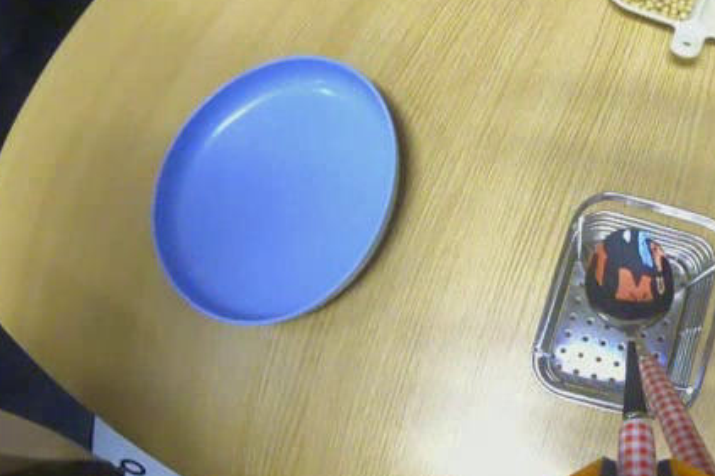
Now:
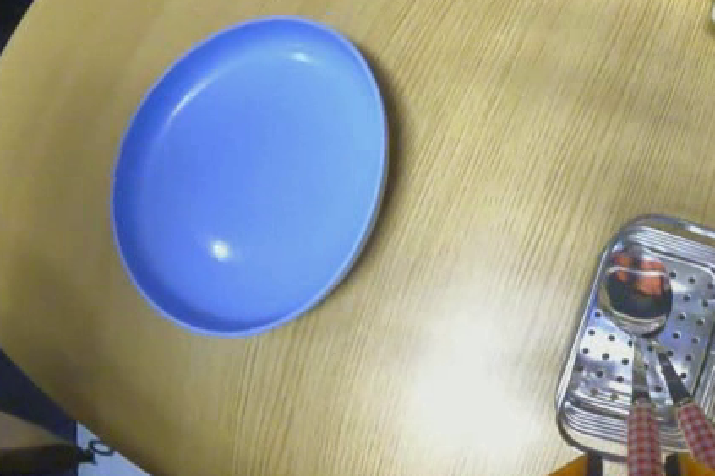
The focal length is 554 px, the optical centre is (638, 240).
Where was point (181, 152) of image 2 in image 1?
[216, 172]
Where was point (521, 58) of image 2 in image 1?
[510, 90]
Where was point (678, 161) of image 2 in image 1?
[647, 171]
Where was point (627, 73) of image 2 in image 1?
[601, 99]
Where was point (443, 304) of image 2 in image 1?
[445, 297]
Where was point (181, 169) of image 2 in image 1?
[216, 186]
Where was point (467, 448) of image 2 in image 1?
[464, 427]
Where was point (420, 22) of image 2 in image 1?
[424, 62]
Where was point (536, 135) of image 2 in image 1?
[524, 153]
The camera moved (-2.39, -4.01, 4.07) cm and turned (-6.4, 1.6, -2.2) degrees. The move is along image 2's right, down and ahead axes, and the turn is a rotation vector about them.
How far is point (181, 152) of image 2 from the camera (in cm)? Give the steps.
Match in image 1: (216, 172)
Lens distortion: too large to triangulate
Depth by eye ≈ 25.8 cm
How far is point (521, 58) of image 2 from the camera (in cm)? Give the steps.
Match in image 1: (510, 90)
Lens distortion: too large to triangulate
Depth by eye ≈ 30.6 cm
